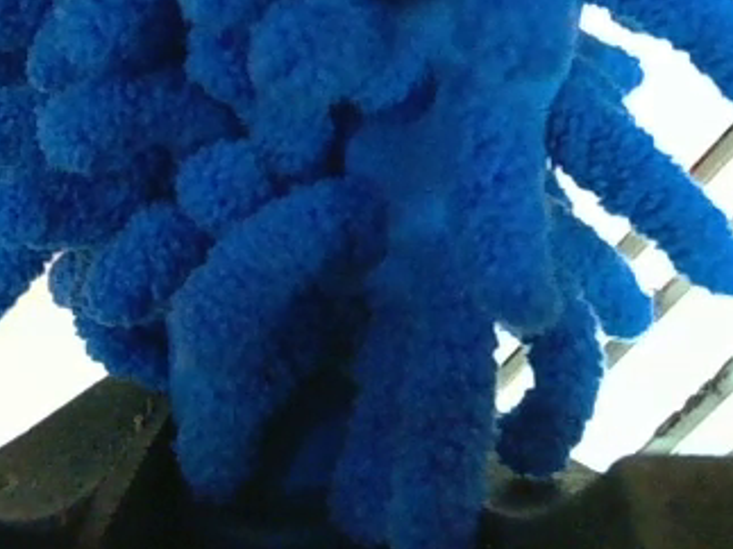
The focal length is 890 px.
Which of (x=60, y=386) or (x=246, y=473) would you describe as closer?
(x=246, y=473)

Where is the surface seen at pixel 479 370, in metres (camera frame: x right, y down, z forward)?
(0.009, 0.008, 0.077)

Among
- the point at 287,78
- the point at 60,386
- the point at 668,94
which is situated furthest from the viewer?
the point at 60,386

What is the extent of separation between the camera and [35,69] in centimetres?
8.1

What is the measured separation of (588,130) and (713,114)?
162 millimetres

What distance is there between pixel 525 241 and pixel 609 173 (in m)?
0.02

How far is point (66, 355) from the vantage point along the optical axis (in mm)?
251

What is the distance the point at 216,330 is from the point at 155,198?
1.6 cm

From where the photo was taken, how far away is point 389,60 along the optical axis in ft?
0.24

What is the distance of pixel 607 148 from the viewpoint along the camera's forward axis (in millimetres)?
89

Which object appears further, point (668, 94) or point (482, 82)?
point (668, 94)

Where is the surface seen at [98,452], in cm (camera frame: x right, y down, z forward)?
(-2.5, 1.7, 8.3)

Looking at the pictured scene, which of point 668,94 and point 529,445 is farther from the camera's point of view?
point 668,94

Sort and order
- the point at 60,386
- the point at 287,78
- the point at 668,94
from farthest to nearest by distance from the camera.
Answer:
1. the point at 60,386
2. the point at 668,94
3. the point at 287,78

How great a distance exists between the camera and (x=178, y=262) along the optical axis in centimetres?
8.5

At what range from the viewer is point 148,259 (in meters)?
0.09

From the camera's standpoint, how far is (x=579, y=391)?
0.304 feet

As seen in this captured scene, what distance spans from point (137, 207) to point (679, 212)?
2.13 inches

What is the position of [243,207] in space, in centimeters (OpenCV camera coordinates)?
(-1.1, -0.6, 8.0)

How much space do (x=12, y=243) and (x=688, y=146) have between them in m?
0.19

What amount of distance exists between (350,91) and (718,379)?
0.21m

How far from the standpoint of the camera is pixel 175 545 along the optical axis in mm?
95

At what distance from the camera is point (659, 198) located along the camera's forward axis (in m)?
0.09
